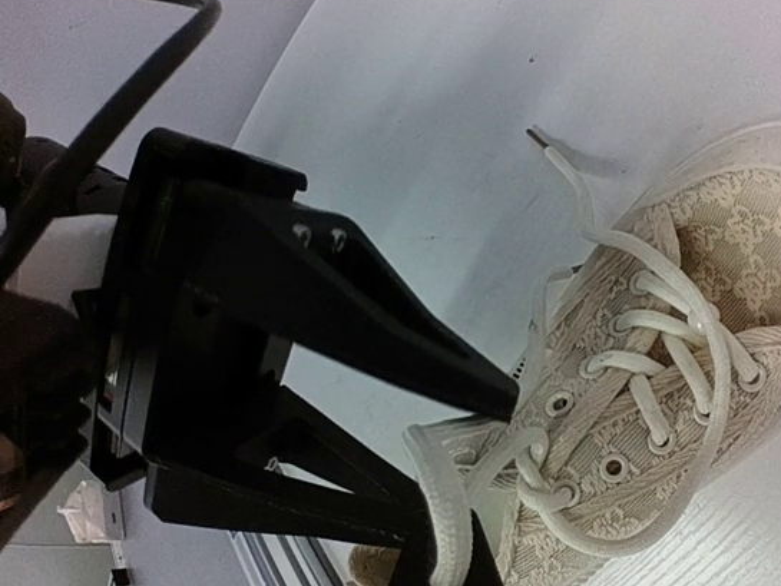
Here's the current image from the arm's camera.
Which way, and how far, should the hand shift sideways to be centered on the cream-white fabric sneaker, in cm?
9.2 right
How much up-down offset separates the cream-white fabric sneaker from the TCP's approach line in the tool frame, in cm?
2.1 up
How far must the jaws travel forward to reach the level of the cream-white fabric sneaker, in cm?
6.5
